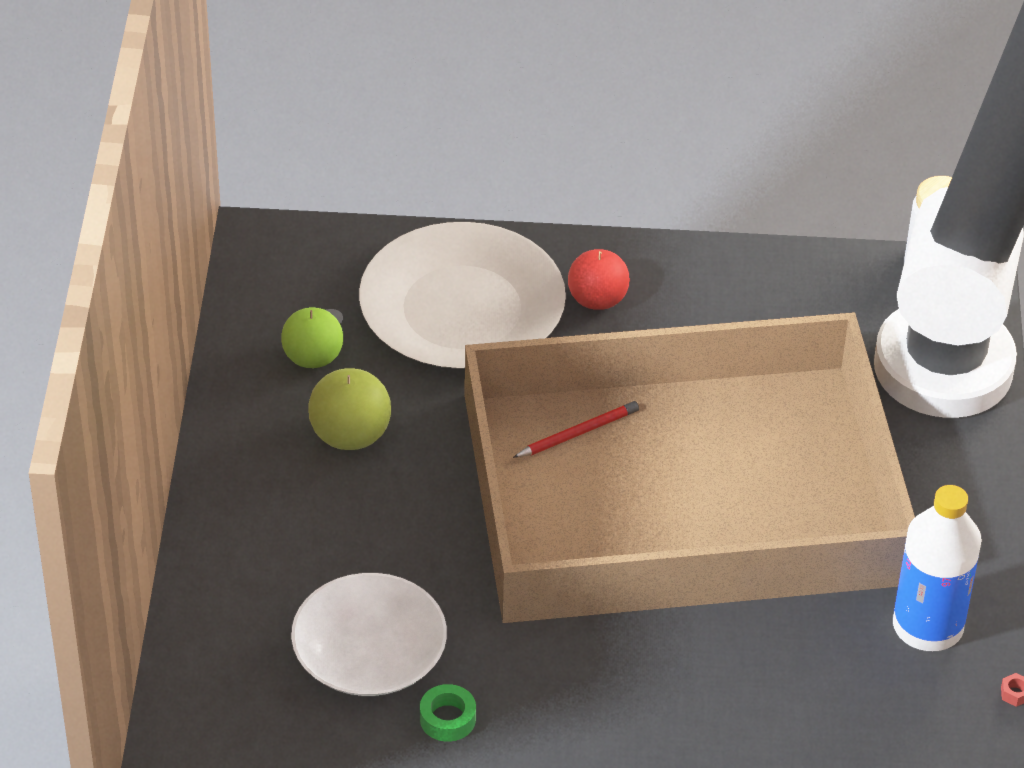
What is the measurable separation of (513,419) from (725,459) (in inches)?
8.62

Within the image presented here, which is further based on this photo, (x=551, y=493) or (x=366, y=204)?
(x=366, y=204)

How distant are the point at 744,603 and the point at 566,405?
30.6 centimetres

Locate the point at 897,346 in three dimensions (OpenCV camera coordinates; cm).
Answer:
(39.6, -3.8, 319.0)

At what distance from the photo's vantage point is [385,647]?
2.947m

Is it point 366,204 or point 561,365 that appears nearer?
point 561,365

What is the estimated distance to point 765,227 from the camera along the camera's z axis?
4554 mm

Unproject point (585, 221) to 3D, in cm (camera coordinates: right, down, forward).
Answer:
(10.8, -23.8, 455.6)

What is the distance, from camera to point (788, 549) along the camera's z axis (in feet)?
9.684

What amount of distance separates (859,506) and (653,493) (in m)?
0.204

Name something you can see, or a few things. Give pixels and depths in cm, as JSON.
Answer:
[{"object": "bowl", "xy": [369, 634], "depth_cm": 295.8}, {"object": "nut", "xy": [1010, 694], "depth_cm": 291.1}]

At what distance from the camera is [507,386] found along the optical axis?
10.381ft

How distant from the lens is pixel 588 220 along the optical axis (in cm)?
455.7

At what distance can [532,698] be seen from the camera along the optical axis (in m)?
2.914

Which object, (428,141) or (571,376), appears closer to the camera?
(571,376)

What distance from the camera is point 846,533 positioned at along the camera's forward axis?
3057 millimetres

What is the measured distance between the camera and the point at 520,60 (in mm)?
4800

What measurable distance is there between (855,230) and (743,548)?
65.95 inches
